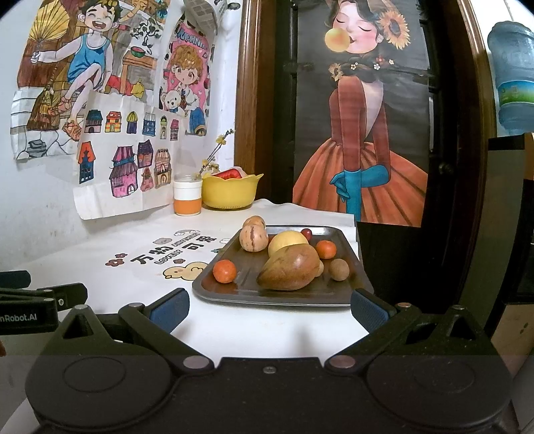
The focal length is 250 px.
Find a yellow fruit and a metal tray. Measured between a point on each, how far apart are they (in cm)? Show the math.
Yellow fruit: at (284, 238), depth: about 33.6 cm
Metal tray: at (323, 291), depth: about 28.7 cm
Gap in the image plane: about 7.6 cm
Depth gap = 33.6 - 28.7 = 4.9 cm
Total distance = sqrt(gap in the image plane^2 + depth gap^2) = sqrt(7.6^2 + 4.9^2) = 9.0 cm
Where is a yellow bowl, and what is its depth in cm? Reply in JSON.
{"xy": [221, 193], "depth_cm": 70.4}
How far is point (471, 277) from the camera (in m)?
0.661
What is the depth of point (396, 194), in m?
0.978
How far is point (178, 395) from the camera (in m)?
0.041
